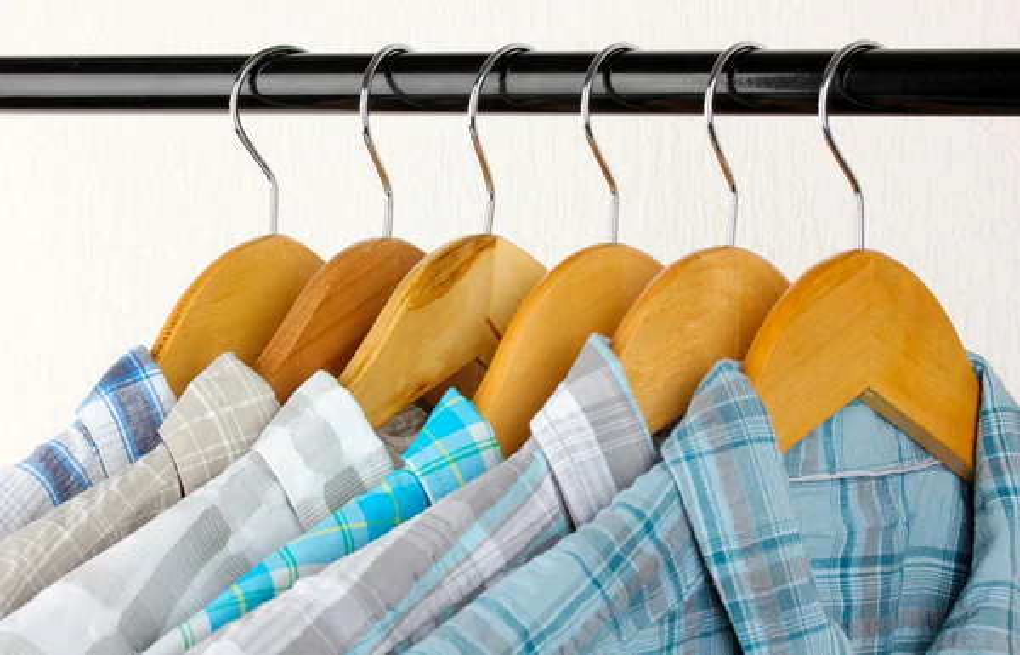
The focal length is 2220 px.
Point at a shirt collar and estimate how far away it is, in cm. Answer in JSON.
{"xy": [594, 432], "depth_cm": 97.9}
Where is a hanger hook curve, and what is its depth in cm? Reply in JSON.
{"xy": [828, 131], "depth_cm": 101.3}
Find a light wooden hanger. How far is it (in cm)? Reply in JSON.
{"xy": [864, 344], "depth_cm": 103.0}
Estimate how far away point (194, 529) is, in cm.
97.1
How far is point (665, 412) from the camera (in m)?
1.013
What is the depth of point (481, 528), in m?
0.944
